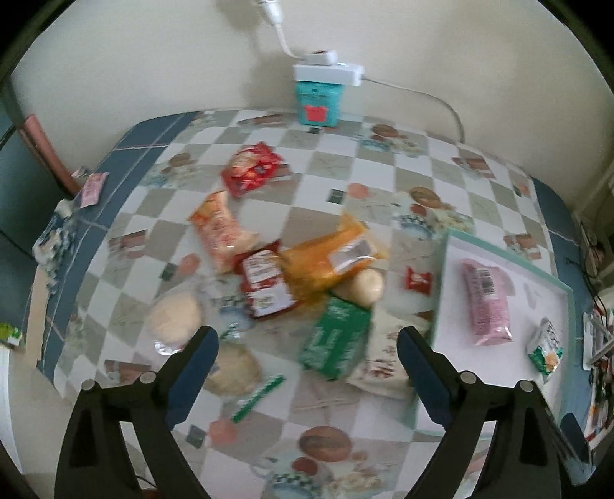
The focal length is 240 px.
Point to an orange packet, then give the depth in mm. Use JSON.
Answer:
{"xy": [221, 230], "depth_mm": 245}

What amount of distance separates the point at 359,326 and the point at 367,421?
0.10 meters

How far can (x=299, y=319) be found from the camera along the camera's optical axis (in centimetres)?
23.9

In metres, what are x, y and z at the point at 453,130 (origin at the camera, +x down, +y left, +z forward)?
(-0.280, -0.308, 0.364)

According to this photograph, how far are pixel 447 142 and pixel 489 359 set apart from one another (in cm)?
39.8

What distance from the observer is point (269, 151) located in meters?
0.31

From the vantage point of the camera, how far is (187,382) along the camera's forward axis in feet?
0.24

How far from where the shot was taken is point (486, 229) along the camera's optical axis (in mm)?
279

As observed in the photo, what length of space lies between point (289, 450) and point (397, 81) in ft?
1.88

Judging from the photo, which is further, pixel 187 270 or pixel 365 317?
pixel 187 270

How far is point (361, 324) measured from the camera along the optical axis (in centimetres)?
21.0

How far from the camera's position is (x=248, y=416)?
0.636 ft

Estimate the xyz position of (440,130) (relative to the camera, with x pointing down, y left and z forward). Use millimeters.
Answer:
(-279, -282, 376)

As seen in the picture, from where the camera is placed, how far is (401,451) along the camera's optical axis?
169 mm

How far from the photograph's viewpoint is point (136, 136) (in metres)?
0.45

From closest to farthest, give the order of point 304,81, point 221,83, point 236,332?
1. point 236,332
2. point 304,81
3. point 221,83

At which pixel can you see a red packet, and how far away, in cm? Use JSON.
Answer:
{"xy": [251, 169], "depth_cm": 30.7}

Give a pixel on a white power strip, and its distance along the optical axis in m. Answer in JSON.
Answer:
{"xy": [329, 74], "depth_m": 0.292}

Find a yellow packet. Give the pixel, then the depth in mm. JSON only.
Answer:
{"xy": [334, 257], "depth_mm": 220}

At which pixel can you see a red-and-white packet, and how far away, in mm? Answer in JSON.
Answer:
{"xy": [265, 284], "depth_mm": 230}

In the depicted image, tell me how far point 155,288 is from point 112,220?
7.89 inches

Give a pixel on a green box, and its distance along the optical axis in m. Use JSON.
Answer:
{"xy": [336, 342], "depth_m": 0.203}

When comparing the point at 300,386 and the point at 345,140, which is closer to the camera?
the point at 300,386
